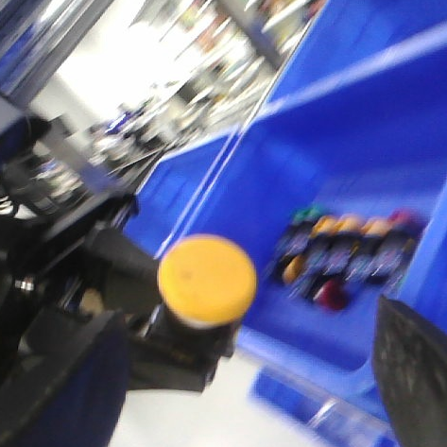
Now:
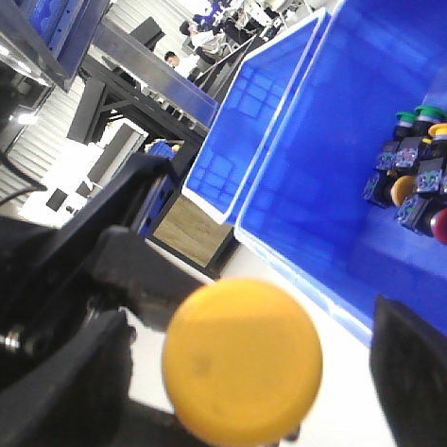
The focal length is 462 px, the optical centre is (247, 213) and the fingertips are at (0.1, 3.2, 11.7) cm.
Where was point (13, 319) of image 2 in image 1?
[28, 270]
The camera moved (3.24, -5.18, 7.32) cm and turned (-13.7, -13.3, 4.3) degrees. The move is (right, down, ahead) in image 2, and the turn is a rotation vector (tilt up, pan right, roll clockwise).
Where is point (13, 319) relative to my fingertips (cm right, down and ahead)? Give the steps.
Match in image 1: (28, 270)
Lens distortion: small
Without the rotation = (28, 270) rotated by (13.7, 13.3, -4.3) degrees = (150, 170)
Disparity in y = 170 - 319 = -149 px
Pixels from centre = 170 - 213 = -43 px
Depth = (focal length × move down - pixels from centre × move ahead) / disparity = (462 × (-5.18) - (-43) × 7.32) / (-149) = (-2393.16 - (-314.76)) / (-149) = -2078.4 / (-149) = 13.9 cm
Right of the camera = (x - centre x) × depth / focal length = (13 - 247) × 13.9 / 462 = -7.0 cm
Down from the camera = (y - centre y) × depth / focal length = (319 - 213) × 13.9 / 462 = 3.2 cm
From the fingertips = (right, down, depth) - fingertips = (-7.0, 3.2, 13.9) - (0.1, 3.2, 11.7) = (-7.1, 0.0, 2.2) cm
Between the fingers? no
